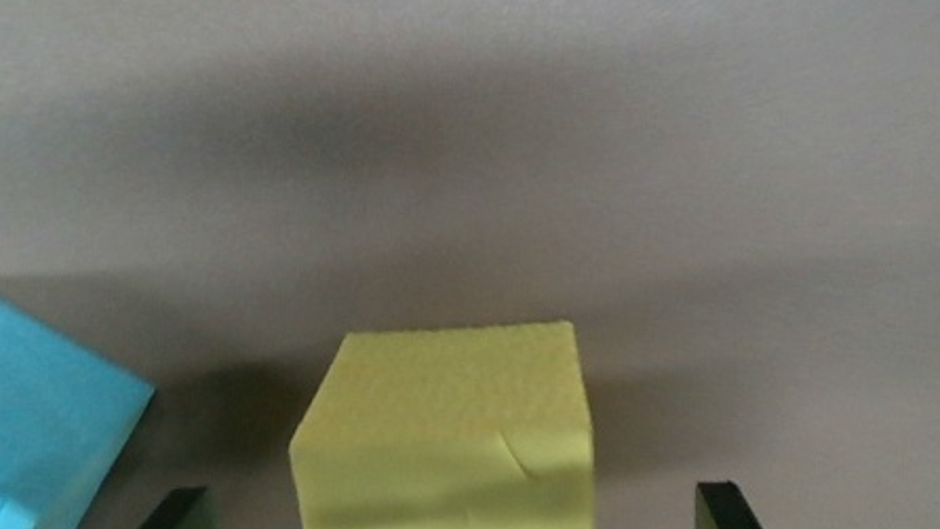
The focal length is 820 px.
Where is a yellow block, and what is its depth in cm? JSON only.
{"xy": [443, 458], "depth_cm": 15.1}
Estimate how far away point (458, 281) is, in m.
0.21
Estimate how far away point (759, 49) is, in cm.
19.5
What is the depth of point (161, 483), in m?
0.22
